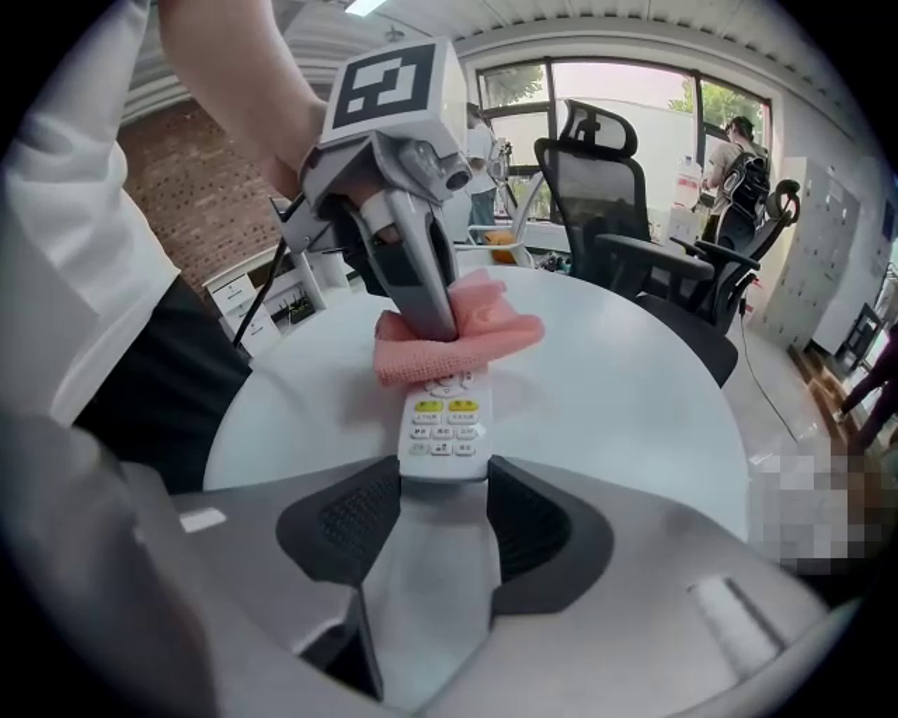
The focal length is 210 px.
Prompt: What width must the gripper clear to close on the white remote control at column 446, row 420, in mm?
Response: 51 millimetres

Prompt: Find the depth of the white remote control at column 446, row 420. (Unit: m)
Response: 0.12 metres

